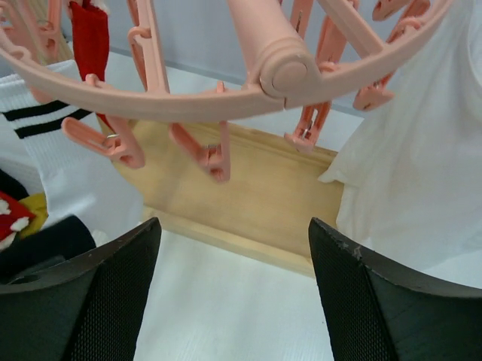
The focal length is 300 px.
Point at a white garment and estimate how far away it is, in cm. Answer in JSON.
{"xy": [409, 165], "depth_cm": 34.9}
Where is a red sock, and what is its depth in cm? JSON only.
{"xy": [89, 19], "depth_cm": 27.1}
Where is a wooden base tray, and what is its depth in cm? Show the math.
Location: (254, 216)
Opposite edges: (210, 244), (246, 128)
Size in pixels = √((246 − 210)² + (244 − 128)²) = 121 px
Actual size ≈ 23.8 cm
Distance = focal length × actual size ÷ size in pixels = 300 × 23.8 ÷ 121 = 59.0 cm
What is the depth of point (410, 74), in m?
0.340
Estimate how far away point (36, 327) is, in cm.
5.7
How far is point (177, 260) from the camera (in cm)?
51.3
